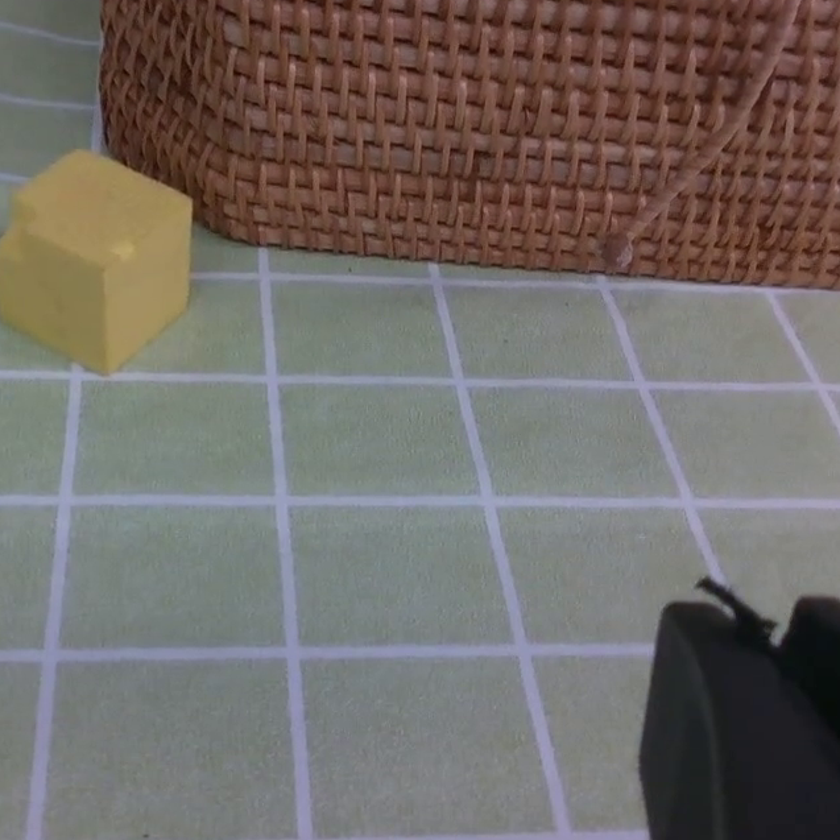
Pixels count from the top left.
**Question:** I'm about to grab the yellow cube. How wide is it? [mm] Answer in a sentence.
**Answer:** The physical width of the yellow cube comes out to 48 millimetres.

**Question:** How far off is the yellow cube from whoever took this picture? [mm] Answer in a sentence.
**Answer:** Looking through the camera, the yellow cube is about 270 millimetres away.

